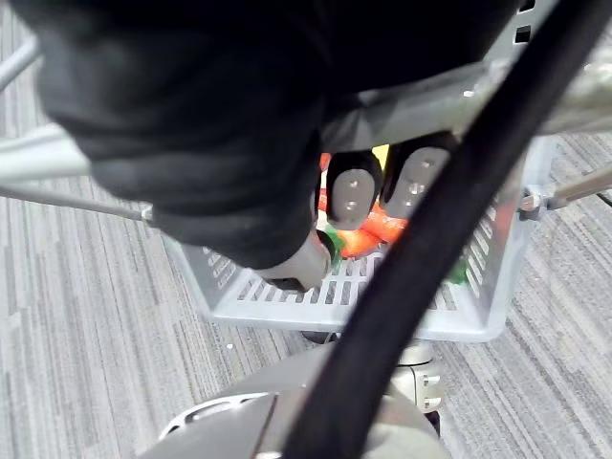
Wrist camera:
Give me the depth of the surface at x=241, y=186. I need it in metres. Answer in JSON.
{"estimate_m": 0.061}
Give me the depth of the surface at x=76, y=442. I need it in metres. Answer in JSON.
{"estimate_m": 0.642}
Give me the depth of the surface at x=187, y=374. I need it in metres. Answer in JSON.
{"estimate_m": 0.646}
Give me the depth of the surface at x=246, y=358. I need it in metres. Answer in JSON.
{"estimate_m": 0.633}
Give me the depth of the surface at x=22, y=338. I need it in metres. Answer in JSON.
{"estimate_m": 0.765}
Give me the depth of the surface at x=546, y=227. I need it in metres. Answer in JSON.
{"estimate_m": 0.568}
